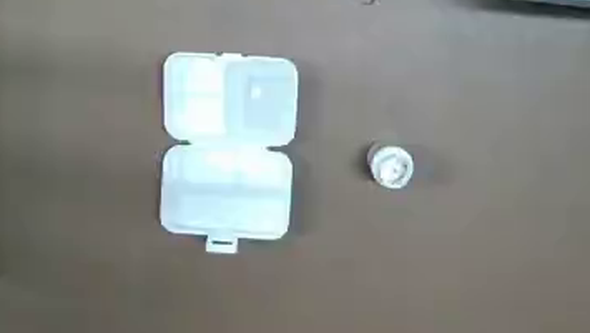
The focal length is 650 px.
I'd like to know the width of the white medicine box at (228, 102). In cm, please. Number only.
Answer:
9.8
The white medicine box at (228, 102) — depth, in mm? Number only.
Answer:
533
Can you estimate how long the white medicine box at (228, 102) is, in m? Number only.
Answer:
0.162
